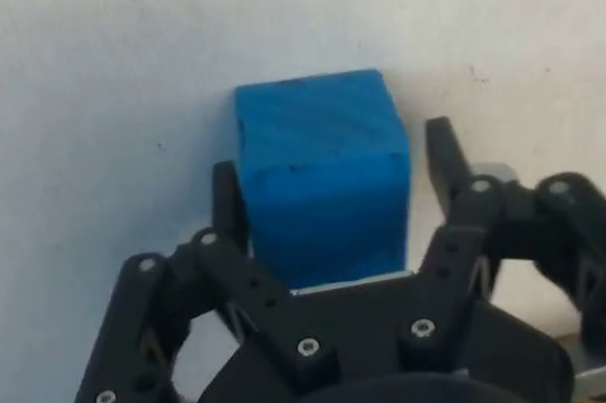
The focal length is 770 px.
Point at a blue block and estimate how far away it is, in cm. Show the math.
Pixel: (321, 171)
Edges: (243, 191), (410, 168)
Size in the image = sqrt((410 - 243)^2 + (191 - 168)^2) = 169 px
Actual size ≈ 4.8 cm
Distance = focal length * actual size / size in the image = 770 * 4.8 / 169 = 21.9 cm
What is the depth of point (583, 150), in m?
0.28
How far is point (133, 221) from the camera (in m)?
0.29
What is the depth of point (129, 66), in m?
0.25
